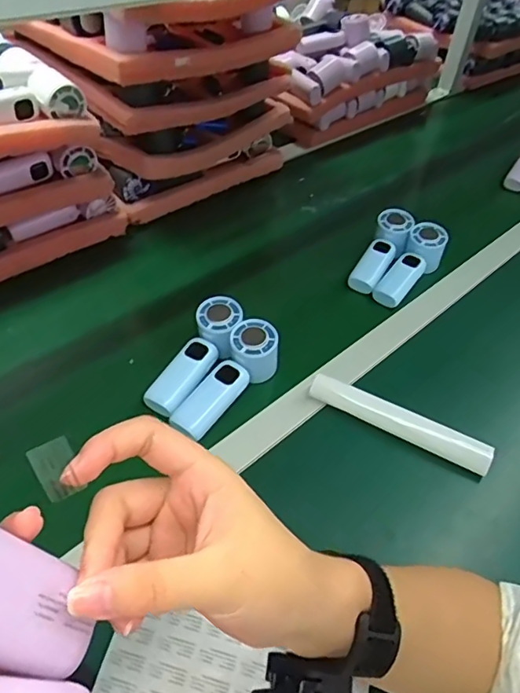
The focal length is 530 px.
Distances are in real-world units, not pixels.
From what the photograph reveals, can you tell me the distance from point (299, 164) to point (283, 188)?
60mm

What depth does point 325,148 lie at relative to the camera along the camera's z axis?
104.4 centimetres

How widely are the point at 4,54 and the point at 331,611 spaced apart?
76.2 cm

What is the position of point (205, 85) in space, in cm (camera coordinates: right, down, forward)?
(-8.4, -40.3, 81.5)

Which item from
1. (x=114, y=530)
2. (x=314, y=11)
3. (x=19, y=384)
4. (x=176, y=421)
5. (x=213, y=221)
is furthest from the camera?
(x=314, y=11)

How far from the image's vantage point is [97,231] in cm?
75.9

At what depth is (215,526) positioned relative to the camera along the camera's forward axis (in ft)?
0.758

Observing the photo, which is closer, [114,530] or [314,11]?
[114,530]

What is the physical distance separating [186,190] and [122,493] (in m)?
0.688

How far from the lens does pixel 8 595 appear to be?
0.605ft

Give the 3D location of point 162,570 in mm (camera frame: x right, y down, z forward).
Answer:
(-38, 88, 207)

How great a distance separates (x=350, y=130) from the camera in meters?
1.071

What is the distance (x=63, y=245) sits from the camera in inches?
28.95

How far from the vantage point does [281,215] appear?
44.07 inches

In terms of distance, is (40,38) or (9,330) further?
(40,38)

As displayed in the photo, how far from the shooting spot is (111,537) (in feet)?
0.733

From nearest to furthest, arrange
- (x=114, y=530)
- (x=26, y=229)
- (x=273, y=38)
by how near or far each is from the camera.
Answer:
(x=114, y=530) → (x=26, y=229) → (x=273, y=38)

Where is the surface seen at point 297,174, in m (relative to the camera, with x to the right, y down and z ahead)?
(0.074, -0.340, 1.042)

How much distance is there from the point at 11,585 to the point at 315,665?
16.6 centimetres

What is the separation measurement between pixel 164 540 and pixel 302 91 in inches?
34.86

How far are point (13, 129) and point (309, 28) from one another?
74.0cm

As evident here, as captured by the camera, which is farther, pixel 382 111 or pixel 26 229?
pixel 382 111

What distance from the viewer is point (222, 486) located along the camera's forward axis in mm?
241
